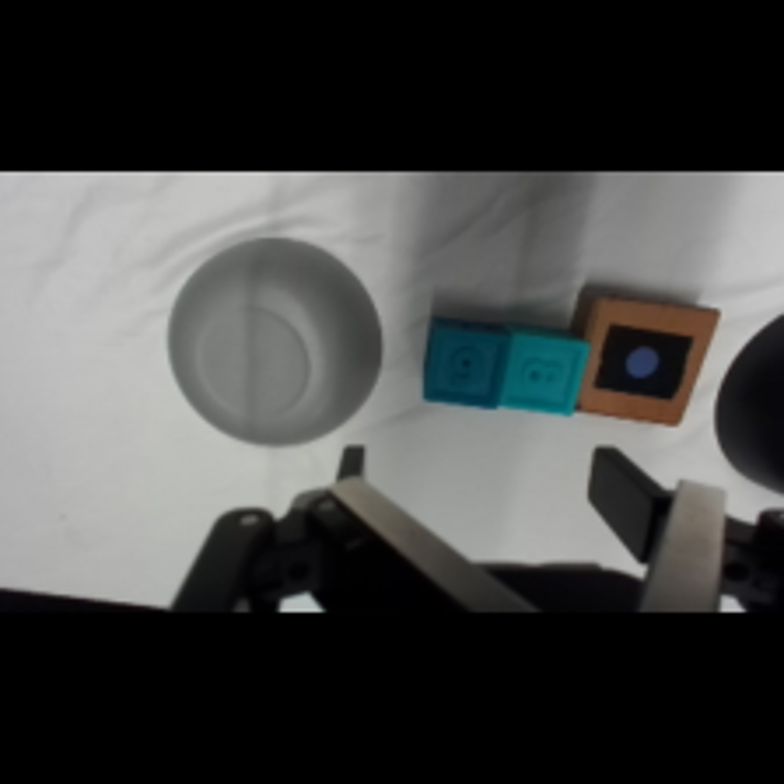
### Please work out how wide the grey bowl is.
0.158 m

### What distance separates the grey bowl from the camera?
0.301 m

